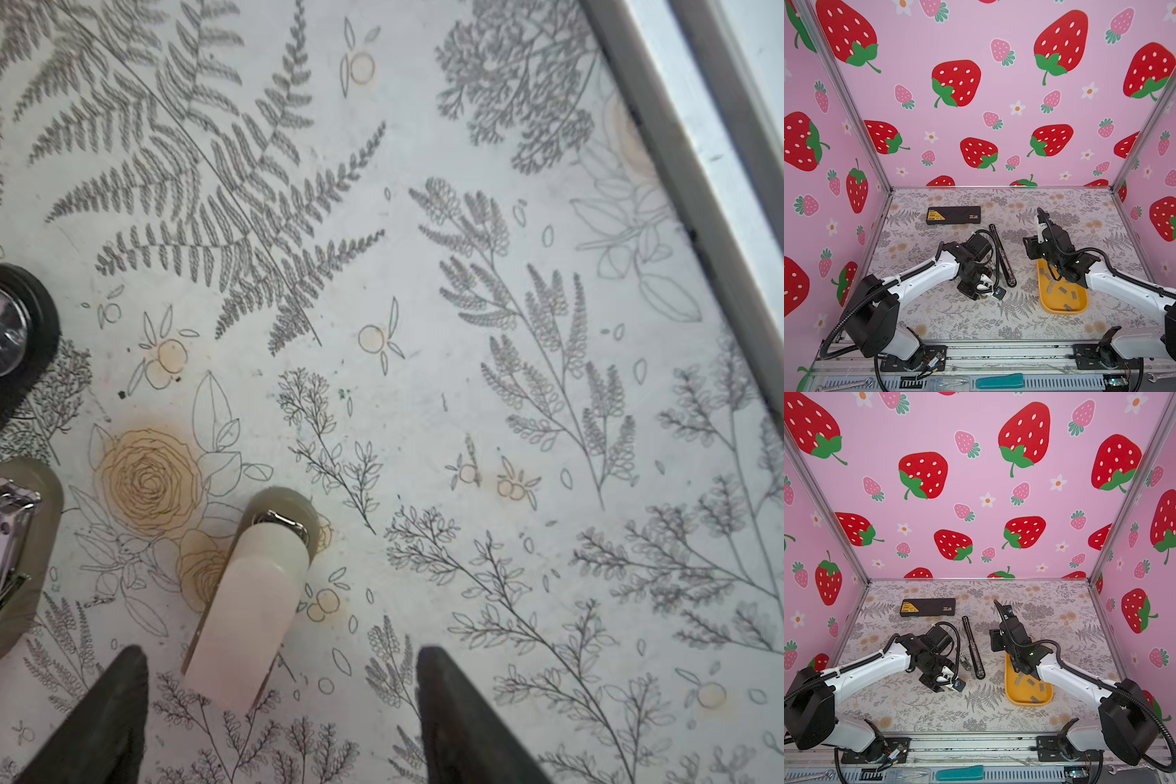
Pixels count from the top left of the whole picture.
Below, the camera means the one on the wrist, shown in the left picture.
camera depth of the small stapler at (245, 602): 12 cm.
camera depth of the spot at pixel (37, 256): 14 cm.
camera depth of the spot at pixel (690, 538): 17 cm.
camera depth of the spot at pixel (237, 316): 15 cm.
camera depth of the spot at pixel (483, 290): 15 cm.
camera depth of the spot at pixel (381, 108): 14 cm.
